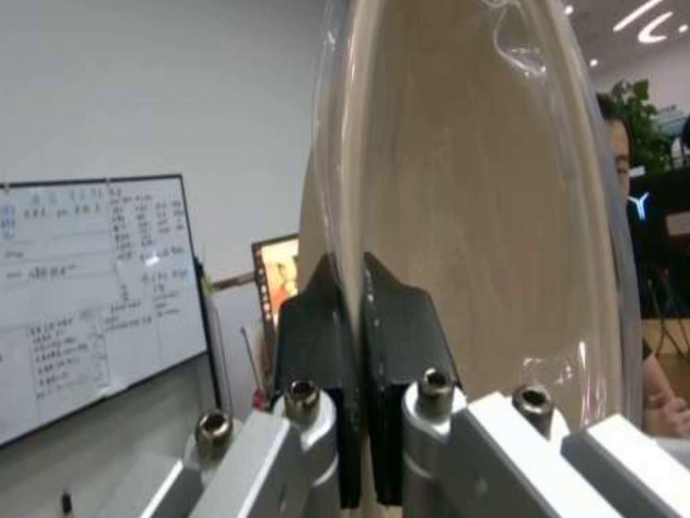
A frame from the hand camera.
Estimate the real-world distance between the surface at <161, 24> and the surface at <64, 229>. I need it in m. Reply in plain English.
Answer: Best guess: 1.29 metres.
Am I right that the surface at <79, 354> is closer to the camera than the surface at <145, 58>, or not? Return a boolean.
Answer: true
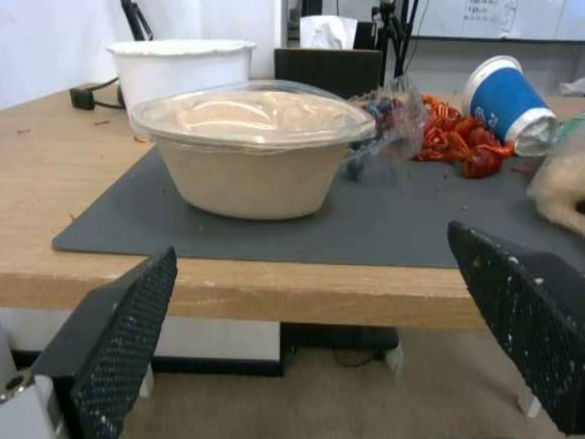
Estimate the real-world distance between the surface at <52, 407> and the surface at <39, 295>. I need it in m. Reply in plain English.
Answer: Best guess: 0.22 metres.
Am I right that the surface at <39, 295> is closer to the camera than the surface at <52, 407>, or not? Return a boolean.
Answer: false
